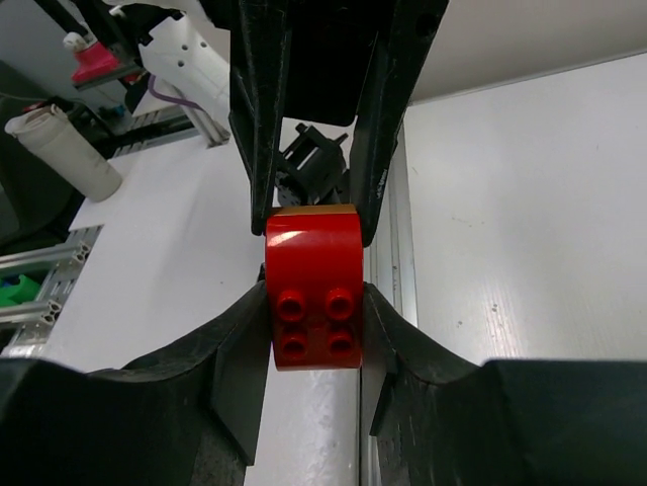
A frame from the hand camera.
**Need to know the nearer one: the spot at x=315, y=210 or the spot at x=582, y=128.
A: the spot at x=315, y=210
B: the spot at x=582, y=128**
A

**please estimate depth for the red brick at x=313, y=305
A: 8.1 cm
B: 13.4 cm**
B

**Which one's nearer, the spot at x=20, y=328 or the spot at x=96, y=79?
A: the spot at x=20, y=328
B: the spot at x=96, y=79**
A

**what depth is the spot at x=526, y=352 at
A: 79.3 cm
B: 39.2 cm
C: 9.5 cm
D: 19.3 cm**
B

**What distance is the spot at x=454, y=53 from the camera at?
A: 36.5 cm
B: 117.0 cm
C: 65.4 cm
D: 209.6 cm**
C

